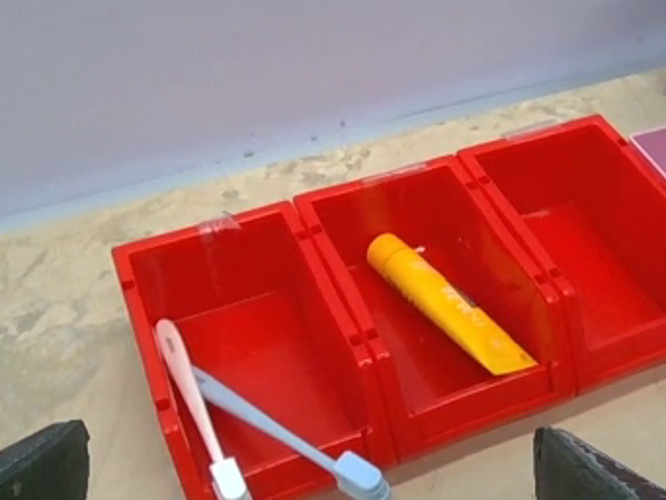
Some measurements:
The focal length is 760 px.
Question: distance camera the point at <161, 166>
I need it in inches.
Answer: ~25.7 in

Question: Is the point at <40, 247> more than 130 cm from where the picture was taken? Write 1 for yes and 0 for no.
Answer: 0

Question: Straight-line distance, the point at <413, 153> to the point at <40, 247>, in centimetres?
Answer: ~31.3 cm

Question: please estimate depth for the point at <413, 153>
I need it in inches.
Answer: ~26.0 in

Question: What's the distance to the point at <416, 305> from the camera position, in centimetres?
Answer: ~50.9 cm

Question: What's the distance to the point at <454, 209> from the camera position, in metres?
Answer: ~0.535 m

